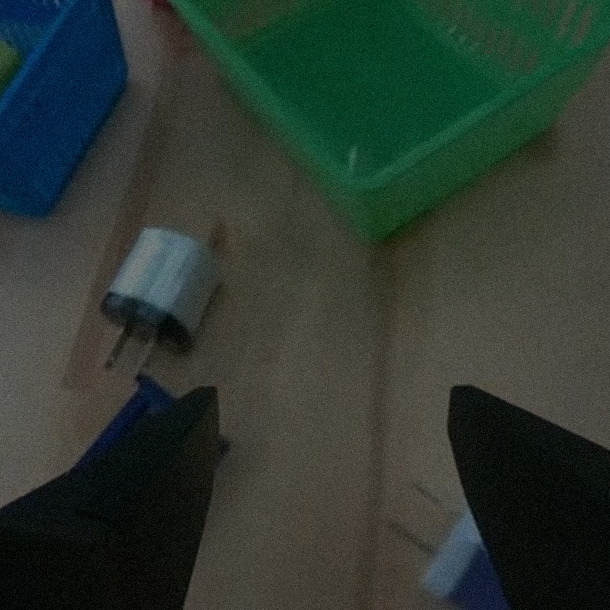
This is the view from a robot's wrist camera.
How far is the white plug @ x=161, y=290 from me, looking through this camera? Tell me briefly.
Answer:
The white plug @ x=161, y=290 sits about 180mm away.
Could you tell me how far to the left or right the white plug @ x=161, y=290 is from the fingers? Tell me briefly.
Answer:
About 52mm to the left, I think.
